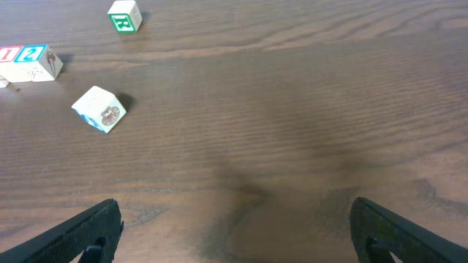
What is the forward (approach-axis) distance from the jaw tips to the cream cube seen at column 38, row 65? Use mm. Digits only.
202
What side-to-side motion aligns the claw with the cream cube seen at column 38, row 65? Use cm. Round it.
22 to the left
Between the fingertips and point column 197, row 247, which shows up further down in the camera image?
point column 197, row 247
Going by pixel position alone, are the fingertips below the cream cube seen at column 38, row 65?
yes
